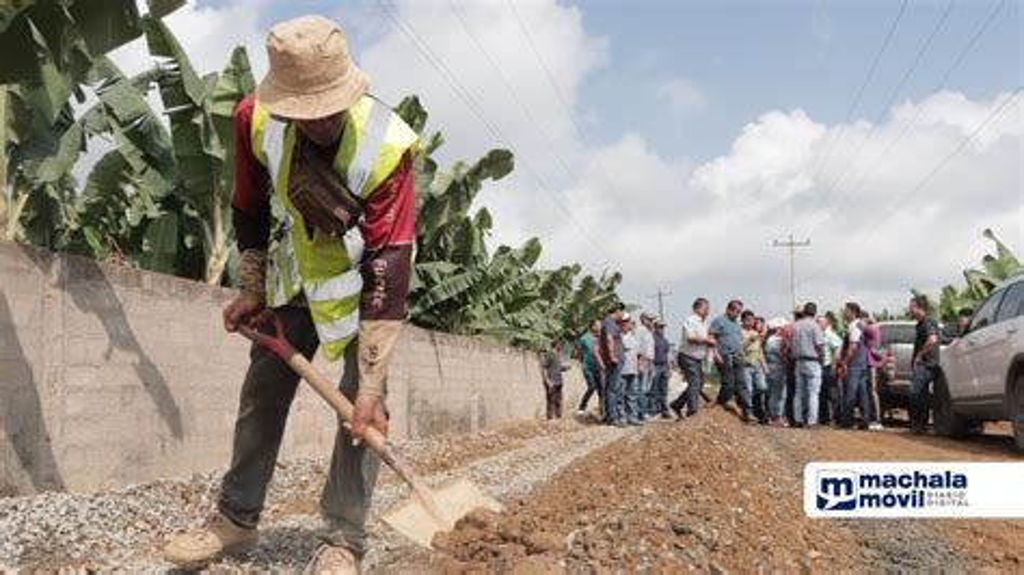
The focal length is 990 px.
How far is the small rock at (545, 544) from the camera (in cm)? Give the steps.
Opposite edges: (523, 542), (566, 542)
Actual span ≈ 17.3 cm
Span in the image = 566 - 523 = 43 px
Depth = focal length * actual span / span in the image = 990 * 17.3 / 43 = 398.3 cm
